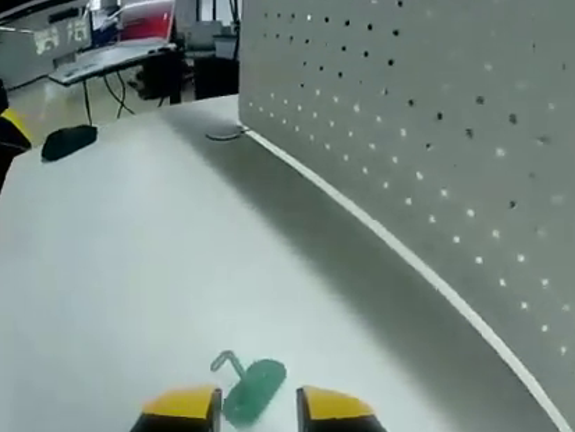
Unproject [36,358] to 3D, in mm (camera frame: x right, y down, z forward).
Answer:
(-171, 94, 129)

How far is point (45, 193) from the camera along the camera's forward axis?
277mm

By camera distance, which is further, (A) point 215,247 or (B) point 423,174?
(A) point 215,247

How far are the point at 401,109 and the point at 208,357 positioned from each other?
8.94 inches

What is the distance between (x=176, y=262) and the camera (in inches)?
8.60

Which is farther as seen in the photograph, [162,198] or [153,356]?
[162,198]

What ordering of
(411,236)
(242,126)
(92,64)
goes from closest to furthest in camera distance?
(411,236)
(242,126)
(92,64)

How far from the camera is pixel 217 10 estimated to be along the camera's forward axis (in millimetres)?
4543

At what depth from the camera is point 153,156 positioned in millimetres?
352

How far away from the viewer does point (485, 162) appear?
0.550 ft

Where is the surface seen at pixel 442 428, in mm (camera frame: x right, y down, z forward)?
(105, 130, 133)

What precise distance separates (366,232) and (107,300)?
232mm

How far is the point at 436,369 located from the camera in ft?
0.550

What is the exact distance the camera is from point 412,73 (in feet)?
0.626

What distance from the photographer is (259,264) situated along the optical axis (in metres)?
0.228

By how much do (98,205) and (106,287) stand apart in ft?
0.391

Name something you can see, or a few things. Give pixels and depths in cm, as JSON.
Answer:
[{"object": "white tabletop", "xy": [112, 284], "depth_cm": 19.1}, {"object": "perforated mounting plate", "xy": [460, 117], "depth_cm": 17.3}]

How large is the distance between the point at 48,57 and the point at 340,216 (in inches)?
250.03
